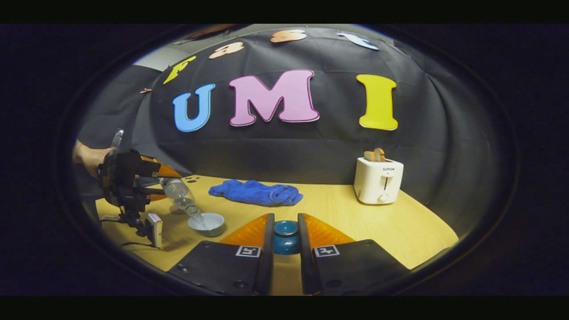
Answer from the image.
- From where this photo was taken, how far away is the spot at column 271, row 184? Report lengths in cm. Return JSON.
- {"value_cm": 61.0}
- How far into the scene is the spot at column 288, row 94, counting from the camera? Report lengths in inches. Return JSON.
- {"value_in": 17.0}
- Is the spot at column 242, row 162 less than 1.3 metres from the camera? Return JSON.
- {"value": true}
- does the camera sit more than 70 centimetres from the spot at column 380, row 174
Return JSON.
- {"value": false}
